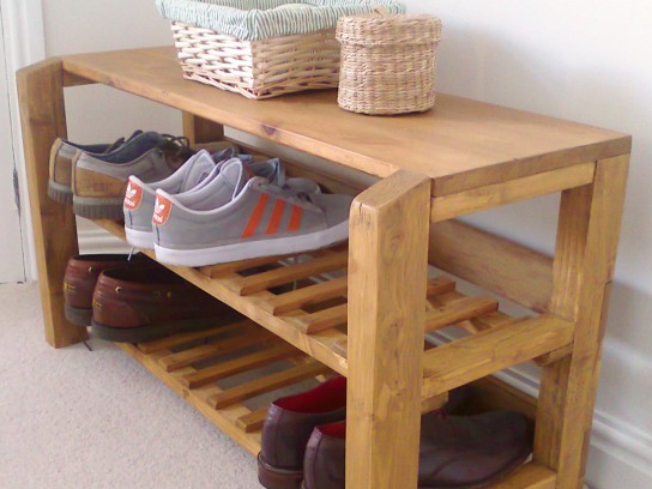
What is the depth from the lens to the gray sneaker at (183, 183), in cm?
146.4
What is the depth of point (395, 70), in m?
1.250
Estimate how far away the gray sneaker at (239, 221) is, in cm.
145.4
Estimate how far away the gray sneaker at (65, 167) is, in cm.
168.4
